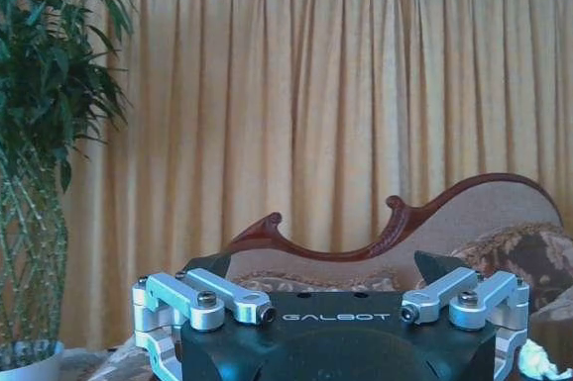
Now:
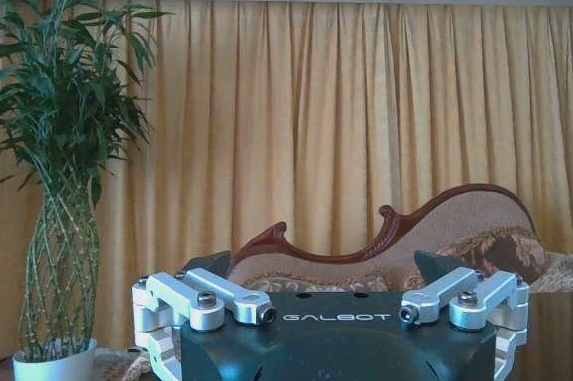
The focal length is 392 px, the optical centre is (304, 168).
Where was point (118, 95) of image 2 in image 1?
[87, 65]
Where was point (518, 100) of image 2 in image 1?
[542, 81]
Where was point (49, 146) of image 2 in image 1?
[4, 122]
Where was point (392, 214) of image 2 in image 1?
[401, 206]
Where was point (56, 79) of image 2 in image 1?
[11, 43]
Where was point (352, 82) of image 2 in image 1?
[358, 59]
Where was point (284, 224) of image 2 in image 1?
[278, 215]
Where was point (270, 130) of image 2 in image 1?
[265, 110]
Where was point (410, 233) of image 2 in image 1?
[422, 227]
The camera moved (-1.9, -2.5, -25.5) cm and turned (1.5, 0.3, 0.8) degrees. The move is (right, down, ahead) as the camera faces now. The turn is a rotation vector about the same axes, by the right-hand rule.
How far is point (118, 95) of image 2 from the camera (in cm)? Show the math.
Same point in image 1: (87, 65)
Lens distortion: small
Without the rotation = (87, 65) rotated by (-1.5, -0.3, -0.8) degrees = (84, 79)
Shift in x = 84 − 118 = -34 px
Pixels from centre = 84 − 304 = -220 px
Depth = (focal length × move right − pixels from centre × move ahead) ÷ shift = (392 × (-1.9) − (-220) × (-25.5)) ÷ (-34) = (-744.8 − 5610) ÷ (-34) = -6354.8 ÷ (-34) = 186.9 cm
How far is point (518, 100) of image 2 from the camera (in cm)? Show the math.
Same point in image 1: (542, 81)
Lens distortion: small
Without the rotation = (542, 81) rotated by (-1.5, -0.3, -0.8) degrees = (537, 89)
Shift in x = 537 − 518 = 19 px
Pixels from centre = 537 − 304 = 233 px
Depth = (focal length × move right − pixels from centre × move ahead) ÷ shift = (392 × (-1.9) − 233 × (-25.5)) ÷ 19 = (-744.8 − (-5941.5)) ÷ 19 = 5196.7 ÷ 19 = 273.5 cm
